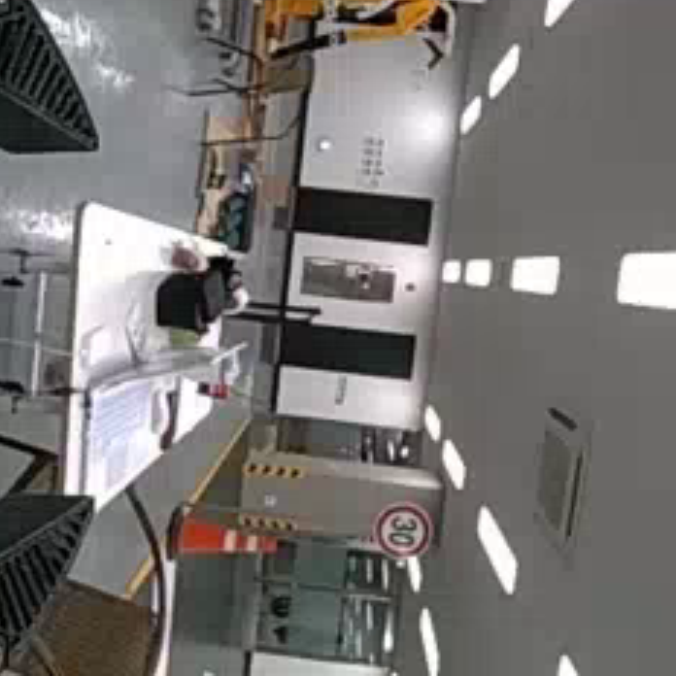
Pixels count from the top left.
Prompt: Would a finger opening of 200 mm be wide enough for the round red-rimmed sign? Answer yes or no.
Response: No.

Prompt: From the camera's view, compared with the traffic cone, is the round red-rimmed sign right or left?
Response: Right.

